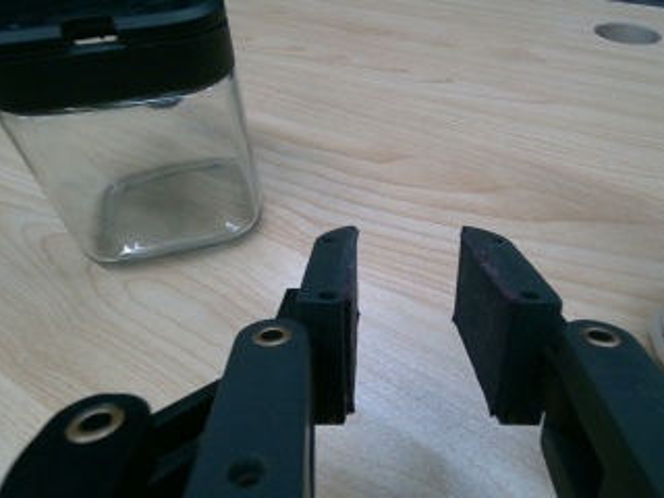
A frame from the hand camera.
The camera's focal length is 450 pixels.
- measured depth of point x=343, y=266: 8.5cm.
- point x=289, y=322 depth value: 7.3cm.
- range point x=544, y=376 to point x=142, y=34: 12.9cm.
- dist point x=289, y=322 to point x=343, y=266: 1.7cm.
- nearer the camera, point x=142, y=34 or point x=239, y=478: Point x=239, y=478.
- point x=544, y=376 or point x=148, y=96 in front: Point x=544, y=376.
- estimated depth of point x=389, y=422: 12.8cm.
